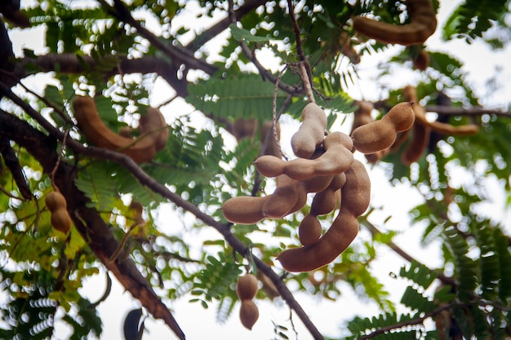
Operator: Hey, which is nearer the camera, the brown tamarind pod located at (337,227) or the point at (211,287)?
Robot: brown tamarind pod located at (337,227)
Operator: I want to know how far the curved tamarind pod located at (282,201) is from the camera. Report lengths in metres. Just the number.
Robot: 0.674
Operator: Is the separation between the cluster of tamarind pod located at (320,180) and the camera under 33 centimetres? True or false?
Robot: False.
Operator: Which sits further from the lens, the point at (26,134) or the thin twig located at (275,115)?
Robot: point at (26,134)
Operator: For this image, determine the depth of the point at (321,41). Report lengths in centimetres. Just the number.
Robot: 98.5
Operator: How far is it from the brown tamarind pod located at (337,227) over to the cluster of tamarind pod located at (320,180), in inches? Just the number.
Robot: 1.7
